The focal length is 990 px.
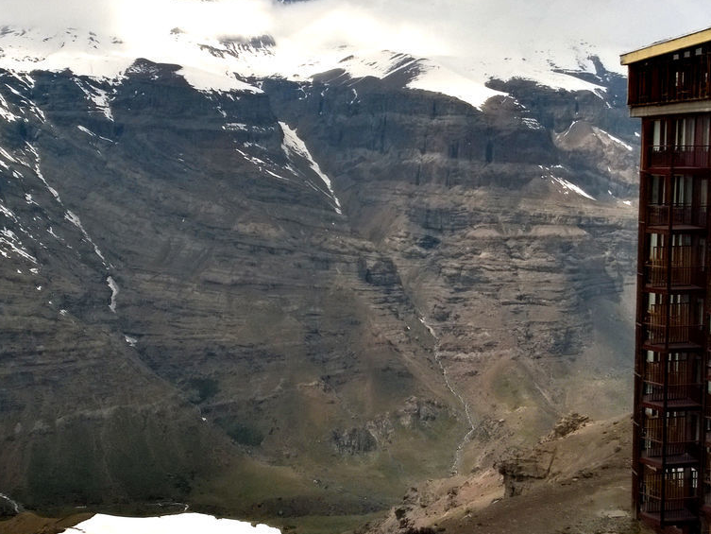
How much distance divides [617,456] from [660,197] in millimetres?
22055

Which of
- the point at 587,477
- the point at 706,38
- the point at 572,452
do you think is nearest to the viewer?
the point at 706,38

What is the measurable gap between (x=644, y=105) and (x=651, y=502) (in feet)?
47.9

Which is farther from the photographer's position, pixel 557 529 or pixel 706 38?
pixel 557 529

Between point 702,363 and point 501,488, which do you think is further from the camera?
point 501,488

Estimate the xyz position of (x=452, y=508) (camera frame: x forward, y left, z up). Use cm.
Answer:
(7612, -752, -1854)

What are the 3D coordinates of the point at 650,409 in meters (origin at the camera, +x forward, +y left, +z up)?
(35.45, -10.70, -5.18)

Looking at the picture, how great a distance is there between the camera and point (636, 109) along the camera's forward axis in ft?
123

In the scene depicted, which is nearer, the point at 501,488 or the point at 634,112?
the point at 634,112

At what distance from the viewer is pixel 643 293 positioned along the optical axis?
3631 centimetres

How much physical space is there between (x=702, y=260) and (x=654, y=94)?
6837 mm

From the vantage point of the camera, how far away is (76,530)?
56099mm

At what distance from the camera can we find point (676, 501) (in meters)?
33.7

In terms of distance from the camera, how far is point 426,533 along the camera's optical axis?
43260mm

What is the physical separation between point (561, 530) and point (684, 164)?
1513cm

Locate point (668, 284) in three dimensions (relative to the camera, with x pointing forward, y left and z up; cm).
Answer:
(3293, -1057, -58)

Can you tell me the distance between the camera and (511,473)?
2579 inches

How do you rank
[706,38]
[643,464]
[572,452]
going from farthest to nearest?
[572,452]
[643,464]
[706,38]

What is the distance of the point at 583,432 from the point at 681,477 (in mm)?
36913

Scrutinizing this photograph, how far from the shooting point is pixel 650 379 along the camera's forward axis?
35.7 meters

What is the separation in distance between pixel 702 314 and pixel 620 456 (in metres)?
21.8

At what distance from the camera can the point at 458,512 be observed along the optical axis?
64.3 m

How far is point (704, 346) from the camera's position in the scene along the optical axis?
3291cm
